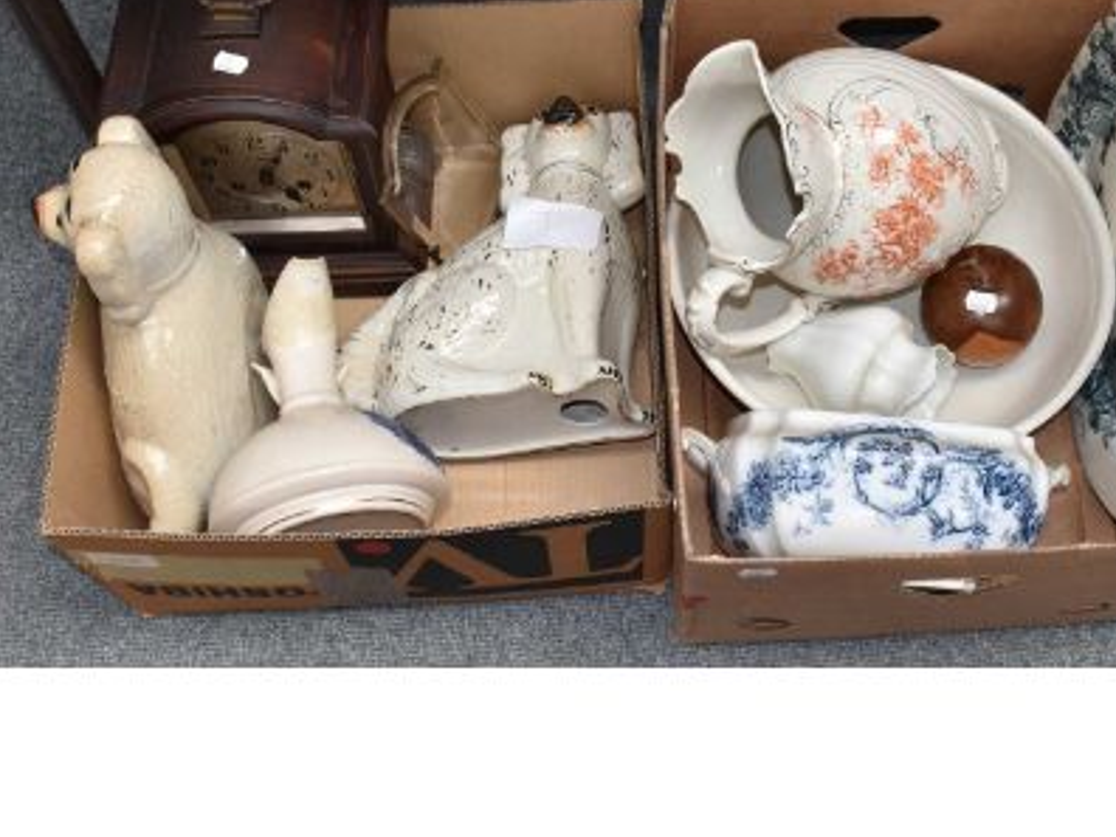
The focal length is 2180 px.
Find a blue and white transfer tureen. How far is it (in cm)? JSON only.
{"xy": [872, 486], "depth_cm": 156.1}
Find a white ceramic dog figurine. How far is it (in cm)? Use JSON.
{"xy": [162, 319], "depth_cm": 165.4}
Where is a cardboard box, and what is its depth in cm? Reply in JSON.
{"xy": [1075, 519], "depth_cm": 177.1}
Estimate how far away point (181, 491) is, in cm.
166.6
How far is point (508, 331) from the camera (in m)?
1.685
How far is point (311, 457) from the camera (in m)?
1.604
